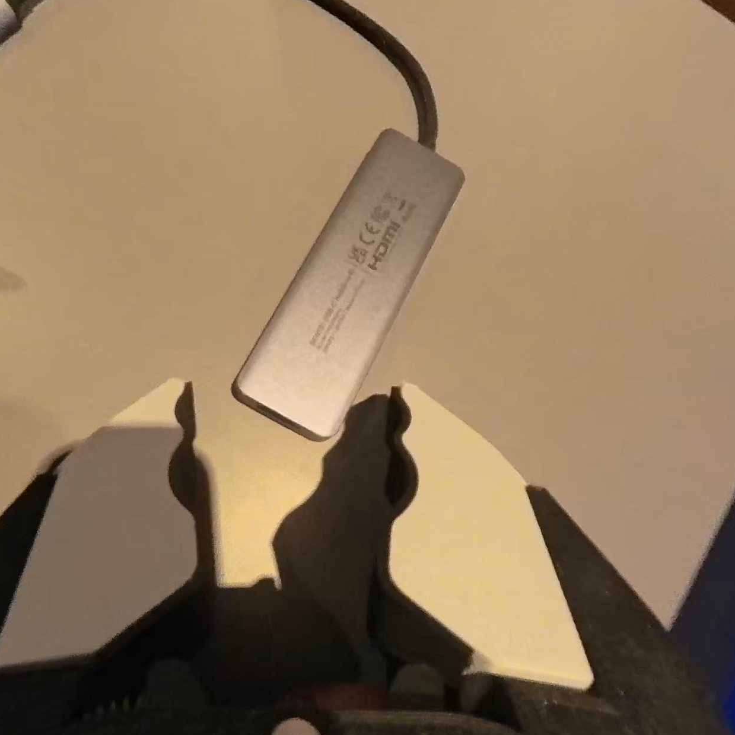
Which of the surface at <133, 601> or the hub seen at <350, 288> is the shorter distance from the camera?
surface at <133, 601>
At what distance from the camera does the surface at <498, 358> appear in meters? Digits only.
0.175
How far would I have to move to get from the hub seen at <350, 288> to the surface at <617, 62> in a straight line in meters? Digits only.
0.165
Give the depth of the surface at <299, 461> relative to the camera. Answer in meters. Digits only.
0.143
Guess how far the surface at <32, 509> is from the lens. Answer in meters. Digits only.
0.070
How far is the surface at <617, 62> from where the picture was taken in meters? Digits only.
0.236
